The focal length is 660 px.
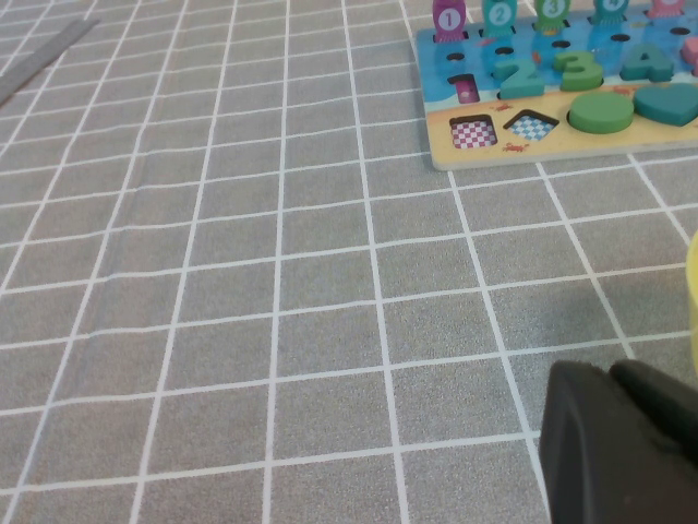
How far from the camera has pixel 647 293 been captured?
0.942 feet

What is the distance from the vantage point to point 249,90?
1.654 ft

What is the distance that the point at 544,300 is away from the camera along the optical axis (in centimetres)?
29.4

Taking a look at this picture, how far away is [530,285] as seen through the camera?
30.3 centimetres

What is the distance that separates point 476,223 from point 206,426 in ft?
0.55

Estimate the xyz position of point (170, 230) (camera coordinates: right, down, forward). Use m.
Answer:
(-0.104, -0.022, 0.382)

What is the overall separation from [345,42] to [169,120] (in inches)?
6.22

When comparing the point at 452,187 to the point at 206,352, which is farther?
the point at 452,187

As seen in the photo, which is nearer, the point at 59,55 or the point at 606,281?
the point at 606,281

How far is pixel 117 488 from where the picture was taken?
25.6 cm

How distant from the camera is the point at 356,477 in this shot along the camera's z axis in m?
0.24

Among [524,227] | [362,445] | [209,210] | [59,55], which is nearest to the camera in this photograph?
[362,445]

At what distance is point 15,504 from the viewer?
0.26 metres

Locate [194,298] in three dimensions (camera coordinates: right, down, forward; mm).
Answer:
(-79, 15, 333)

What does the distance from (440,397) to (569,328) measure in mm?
64

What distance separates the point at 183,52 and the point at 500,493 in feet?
1.57

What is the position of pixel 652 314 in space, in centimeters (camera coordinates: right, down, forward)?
(12.4, 1.9, 27.7)

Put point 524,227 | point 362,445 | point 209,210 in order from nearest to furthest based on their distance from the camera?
point 362,445 < point 524,227 < point 209,210

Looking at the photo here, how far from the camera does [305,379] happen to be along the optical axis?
281 mm

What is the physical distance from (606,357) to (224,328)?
0.17m

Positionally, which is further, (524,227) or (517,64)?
(517,64)

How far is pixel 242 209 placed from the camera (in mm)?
387

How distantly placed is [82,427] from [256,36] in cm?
40.1
